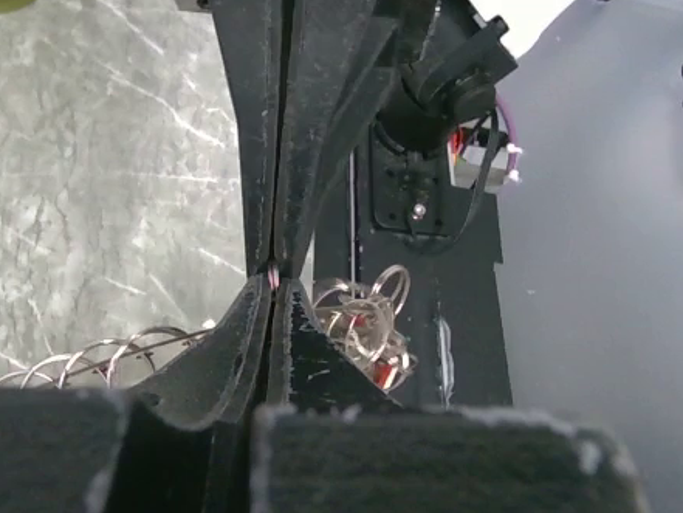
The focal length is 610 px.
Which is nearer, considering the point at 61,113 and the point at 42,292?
the point at 42,292

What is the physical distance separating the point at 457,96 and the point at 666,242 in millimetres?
282

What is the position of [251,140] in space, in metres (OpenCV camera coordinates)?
(-0.021, -0.027, 0.137)

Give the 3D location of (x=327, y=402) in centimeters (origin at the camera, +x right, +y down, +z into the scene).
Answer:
(-0.2, 1.8, 7.8)

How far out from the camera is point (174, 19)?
1.700ft

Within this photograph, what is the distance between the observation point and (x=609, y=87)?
63.6 centimetres

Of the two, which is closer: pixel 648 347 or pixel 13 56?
pixel 13 56

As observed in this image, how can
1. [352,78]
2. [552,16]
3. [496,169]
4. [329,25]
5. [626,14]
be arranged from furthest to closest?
1. [626,14]
2. [496,169]
3. [552,16]
4. [352,78]
5. [329,25]

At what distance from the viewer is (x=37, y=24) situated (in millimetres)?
477

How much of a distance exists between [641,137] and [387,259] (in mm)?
324

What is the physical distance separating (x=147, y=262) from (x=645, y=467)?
394mm

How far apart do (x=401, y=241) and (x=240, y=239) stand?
5.05 inches

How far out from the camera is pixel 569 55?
0.64 metres

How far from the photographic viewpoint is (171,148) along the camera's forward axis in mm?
466

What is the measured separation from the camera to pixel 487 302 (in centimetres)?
48.6

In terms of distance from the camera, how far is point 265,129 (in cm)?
13.5

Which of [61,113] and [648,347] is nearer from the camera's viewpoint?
[61,113]

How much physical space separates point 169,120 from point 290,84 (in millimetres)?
373

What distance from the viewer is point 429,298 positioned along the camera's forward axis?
475 mm

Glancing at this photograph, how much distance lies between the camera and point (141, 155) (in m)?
0.46

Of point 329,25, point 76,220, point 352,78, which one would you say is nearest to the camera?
point 329,25

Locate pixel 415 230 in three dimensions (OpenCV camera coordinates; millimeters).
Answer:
(59, -21, 488)

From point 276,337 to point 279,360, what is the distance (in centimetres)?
1.1
